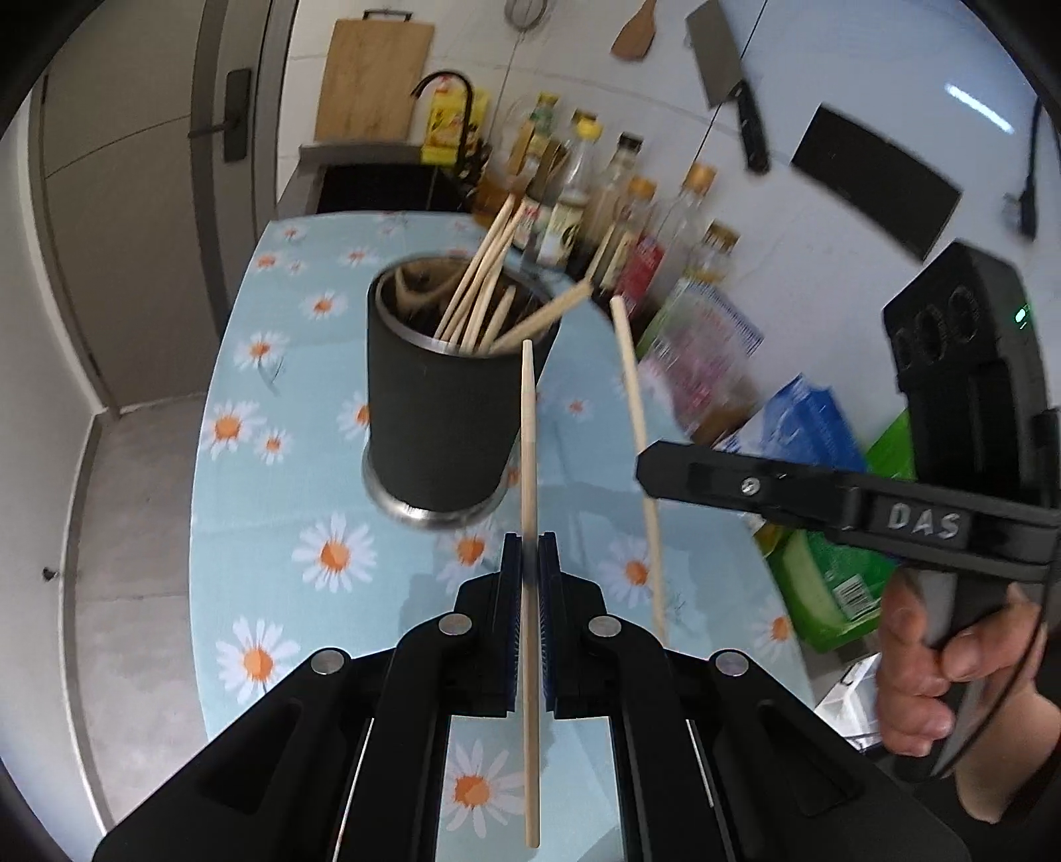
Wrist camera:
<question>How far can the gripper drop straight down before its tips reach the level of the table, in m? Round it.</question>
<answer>0.16</answer>
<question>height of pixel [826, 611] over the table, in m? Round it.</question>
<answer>0.04</answer>
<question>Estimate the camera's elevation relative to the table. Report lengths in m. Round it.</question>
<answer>0.28</answer>
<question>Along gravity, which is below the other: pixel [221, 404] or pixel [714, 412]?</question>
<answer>pixel [221, 404]</answer>
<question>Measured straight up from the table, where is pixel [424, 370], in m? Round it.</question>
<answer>0.14</answer>
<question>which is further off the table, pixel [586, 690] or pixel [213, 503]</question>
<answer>pixel [586, 690]</answer>
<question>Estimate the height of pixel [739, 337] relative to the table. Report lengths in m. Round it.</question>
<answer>0.14</answer>
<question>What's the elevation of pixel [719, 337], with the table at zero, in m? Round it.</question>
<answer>0.12</answer>
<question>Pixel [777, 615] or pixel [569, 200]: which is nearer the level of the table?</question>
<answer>pixel [777, 615]</answer>
